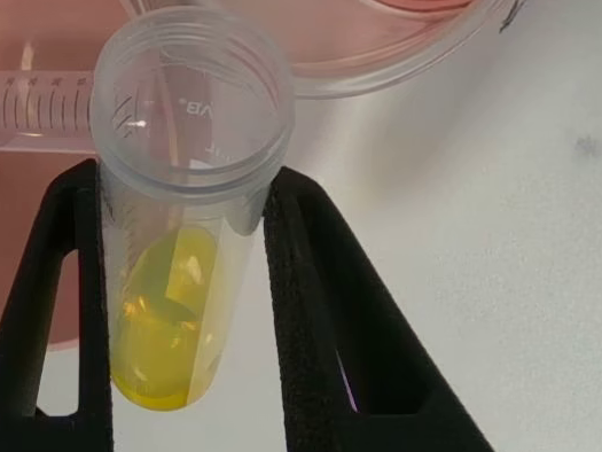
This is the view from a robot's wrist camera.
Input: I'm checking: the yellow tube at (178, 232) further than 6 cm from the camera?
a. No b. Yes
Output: b
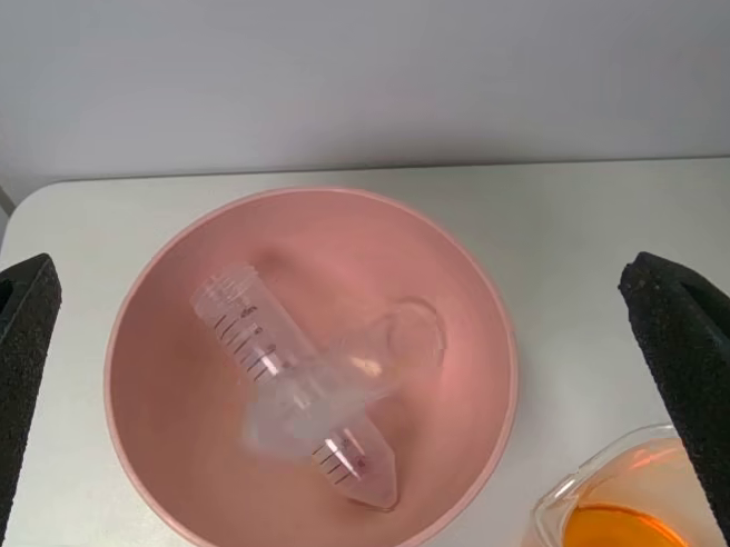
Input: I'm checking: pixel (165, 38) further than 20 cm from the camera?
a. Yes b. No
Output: a
